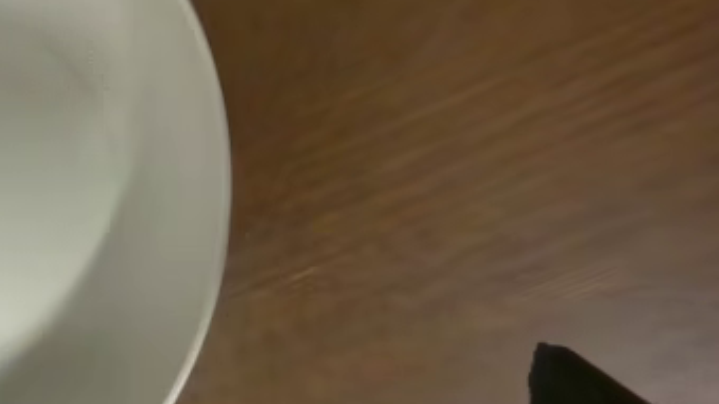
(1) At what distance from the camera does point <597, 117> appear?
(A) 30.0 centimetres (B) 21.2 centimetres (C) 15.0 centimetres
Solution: B
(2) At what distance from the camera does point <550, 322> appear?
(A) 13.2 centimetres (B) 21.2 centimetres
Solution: B
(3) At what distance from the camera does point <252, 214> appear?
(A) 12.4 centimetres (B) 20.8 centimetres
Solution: B
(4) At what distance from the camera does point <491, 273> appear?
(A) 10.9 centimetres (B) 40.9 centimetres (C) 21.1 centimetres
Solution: C
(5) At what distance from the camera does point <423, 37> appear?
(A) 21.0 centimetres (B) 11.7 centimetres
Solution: A
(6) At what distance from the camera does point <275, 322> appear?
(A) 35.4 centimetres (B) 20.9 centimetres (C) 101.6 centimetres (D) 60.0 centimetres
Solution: B
